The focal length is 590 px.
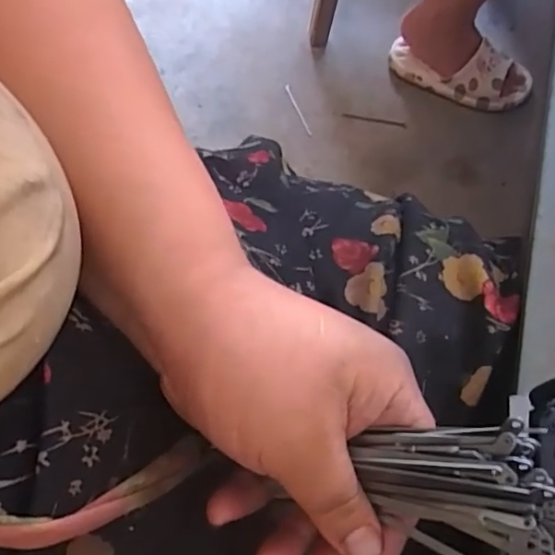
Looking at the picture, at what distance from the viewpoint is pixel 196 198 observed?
229 millimetres

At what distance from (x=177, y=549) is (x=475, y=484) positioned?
4.54 inches

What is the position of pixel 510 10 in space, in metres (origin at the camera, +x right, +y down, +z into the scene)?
(0.409, -0.464, 1.034)

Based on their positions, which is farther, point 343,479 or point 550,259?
point 550,259

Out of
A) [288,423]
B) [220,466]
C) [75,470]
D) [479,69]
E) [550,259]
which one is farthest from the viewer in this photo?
[479,69]

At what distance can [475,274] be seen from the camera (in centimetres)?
36.0

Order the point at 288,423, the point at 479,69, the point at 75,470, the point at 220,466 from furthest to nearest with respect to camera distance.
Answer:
the point at 479,69, the point at 220,466, the point at 75,470, the point at 288,423

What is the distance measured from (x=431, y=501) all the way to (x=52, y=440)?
13.3 cm

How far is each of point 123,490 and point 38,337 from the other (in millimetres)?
66

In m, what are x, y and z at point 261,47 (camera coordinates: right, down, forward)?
(-0.024, -0.395, 1.052)

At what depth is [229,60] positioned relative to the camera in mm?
1046

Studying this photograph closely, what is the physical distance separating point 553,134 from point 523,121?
642 mm

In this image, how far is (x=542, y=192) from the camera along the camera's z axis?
357mm

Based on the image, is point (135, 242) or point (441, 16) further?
point (441, 16)

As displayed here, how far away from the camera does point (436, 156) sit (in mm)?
960

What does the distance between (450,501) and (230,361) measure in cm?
8.8

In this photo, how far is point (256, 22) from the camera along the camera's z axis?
1.07 metres

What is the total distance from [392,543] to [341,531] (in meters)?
0.02

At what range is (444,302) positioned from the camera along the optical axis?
0.36 metres

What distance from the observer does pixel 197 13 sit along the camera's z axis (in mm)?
1064

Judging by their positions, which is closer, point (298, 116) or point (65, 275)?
point (65, 275)

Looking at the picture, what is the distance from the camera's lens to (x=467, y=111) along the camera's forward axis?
0.98m

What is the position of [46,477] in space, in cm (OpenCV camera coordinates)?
(-7.7, 6.8, 20.1)
